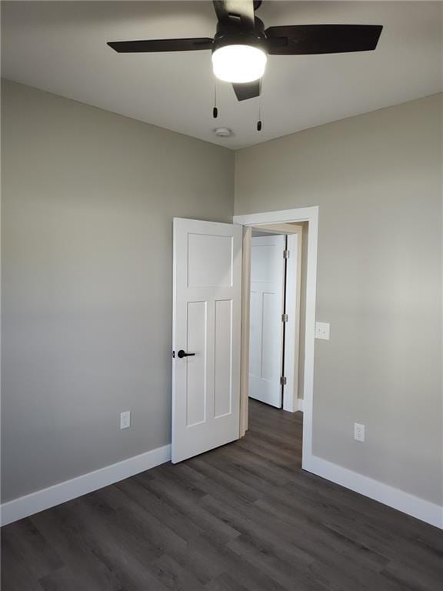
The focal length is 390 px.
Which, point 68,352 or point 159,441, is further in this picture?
point 159,441

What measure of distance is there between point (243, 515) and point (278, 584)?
57 centimetres

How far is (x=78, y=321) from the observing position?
263cm

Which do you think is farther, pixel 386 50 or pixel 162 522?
pixel 162 522

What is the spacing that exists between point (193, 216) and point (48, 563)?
8.30ft

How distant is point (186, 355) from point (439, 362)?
1777 millimetres

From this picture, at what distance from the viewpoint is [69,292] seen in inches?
101

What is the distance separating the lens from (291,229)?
416 centimetres

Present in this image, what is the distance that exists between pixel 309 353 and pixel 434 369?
890 millimetres

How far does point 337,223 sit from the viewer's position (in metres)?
2.87

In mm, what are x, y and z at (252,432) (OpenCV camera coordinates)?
(305, 1344, 3807)

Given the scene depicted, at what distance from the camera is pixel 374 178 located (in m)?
2.67

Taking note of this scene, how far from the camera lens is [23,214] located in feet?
7.73

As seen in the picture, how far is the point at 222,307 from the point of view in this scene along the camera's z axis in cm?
339

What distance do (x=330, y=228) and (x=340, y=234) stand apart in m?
0.10

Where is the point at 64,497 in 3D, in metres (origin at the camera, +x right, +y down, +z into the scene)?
(-1.06, 1.36, 2.61)

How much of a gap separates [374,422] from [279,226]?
2073mm

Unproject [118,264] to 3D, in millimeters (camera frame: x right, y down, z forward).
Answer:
(-750, -226, 2816)

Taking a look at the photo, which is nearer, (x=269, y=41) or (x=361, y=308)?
(x=269, y=41)

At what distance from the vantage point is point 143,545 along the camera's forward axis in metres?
2.24

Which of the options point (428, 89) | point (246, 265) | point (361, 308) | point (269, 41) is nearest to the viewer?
point (269, 41)

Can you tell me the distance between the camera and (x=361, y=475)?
9.12 feet

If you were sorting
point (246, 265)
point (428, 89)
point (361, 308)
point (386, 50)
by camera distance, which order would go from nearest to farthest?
1. point (386, 50)
2. point (428, 89)
3. point (361, 308)
4. point (246, 265)
